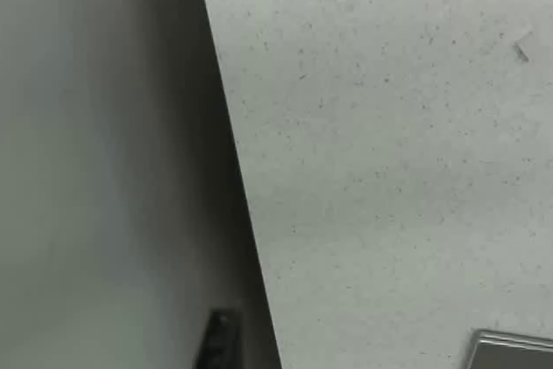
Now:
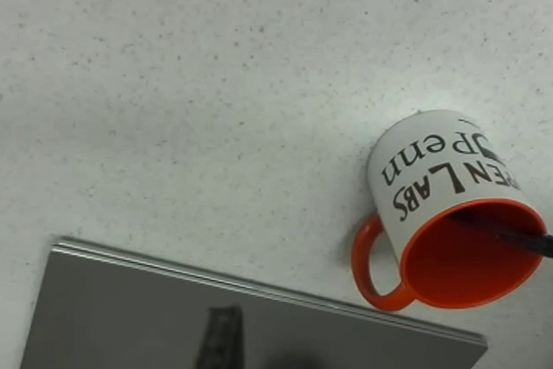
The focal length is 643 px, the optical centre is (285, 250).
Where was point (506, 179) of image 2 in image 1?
out of view
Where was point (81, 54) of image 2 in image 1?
[511, 175]
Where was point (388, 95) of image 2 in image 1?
out of view
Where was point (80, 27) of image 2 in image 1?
[512, 153]
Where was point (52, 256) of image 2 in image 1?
[480, 347]
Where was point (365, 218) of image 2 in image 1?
out of view
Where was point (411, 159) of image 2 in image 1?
out of view
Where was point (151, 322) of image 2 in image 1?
out of view
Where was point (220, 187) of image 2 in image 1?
out of view
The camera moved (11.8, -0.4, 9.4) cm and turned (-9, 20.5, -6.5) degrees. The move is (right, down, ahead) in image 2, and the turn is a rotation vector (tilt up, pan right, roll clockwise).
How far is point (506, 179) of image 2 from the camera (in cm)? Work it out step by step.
In image 1: out of view, so can't triangulate
Estimated depth ≈ 36.1 cm
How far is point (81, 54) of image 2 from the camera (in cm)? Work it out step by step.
In image 1: (511, 175)
Lens distortion: small
With the camera's turn undone = (511, 175) rotated by (9, -20.5, 6.5) degrees = (287, 90)
Disparity in x = 287 − 81 = 206 px
Pixels from centre = 287 − 285 = 2 px
Depth = (focal length × move right − pixels from centre × move ahead) ÷ disparity = (643 × 11.8 − 2 × 9.4) ÷ 206 = (7587.4 − 18.8) ÷ 206 = 7568.6 ÷ 206 = 36.7 cm
